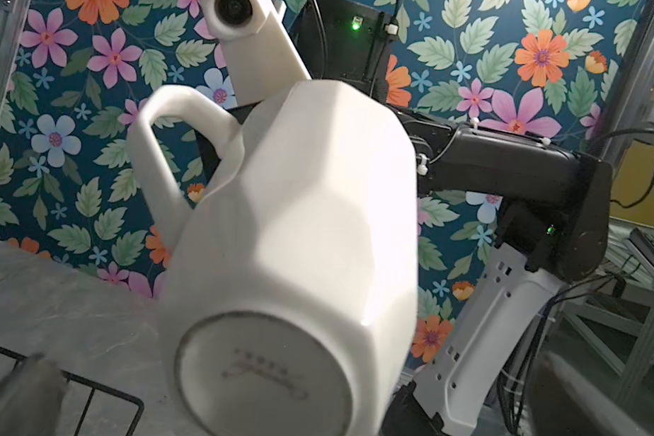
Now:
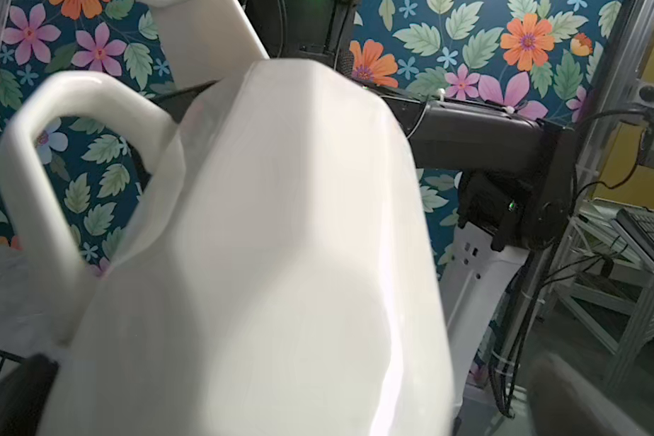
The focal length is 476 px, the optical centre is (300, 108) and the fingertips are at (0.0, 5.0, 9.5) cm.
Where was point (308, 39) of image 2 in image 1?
[349, 69]
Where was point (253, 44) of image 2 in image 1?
[298, 69]
